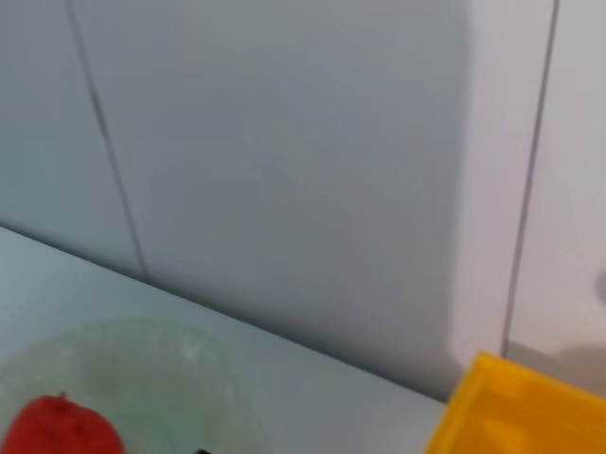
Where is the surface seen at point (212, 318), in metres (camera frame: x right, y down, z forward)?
(-0.094, 0.087, 0.556)

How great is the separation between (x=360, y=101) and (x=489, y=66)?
0.088m

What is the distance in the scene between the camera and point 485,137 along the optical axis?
35.8 cm

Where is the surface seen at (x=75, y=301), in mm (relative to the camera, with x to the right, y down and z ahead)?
(-246, 77, 607)

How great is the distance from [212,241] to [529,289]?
285mm

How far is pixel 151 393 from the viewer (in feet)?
1.612

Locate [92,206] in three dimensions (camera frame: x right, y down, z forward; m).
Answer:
(-0.232, -0.023, 0.616)

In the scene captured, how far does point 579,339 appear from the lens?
0.397 m

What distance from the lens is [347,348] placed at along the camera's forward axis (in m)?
0.532

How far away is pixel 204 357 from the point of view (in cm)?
49.6

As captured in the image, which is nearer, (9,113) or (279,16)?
(279,16)

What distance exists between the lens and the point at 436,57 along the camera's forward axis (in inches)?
13.58

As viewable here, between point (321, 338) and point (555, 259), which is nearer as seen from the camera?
point (555, 259)

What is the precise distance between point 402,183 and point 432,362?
171mm

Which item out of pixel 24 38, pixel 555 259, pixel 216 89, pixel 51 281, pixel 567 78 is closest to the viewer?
pixel 567 78

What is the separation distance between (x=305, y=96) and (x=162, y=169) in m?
0.180

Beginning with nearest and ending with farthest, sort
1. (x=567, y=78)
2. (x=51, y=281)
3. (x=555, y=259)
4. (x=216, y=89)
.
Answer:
(x=567, y=78) < (x=555, y=259) < (x=216, y=89) < (x=51, y=281)

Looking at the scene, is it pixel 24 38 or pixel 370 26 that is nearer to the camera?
pixel 370 26

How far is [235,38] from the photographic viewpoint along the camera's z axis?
406 millimetres

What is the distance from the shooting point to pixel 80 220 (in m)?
0.646

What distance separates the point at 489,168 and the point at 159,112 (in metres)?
0.273

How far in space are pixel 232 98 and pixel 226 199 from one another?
3.87 inches

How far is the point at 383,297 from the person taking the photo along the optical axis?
0.473 m
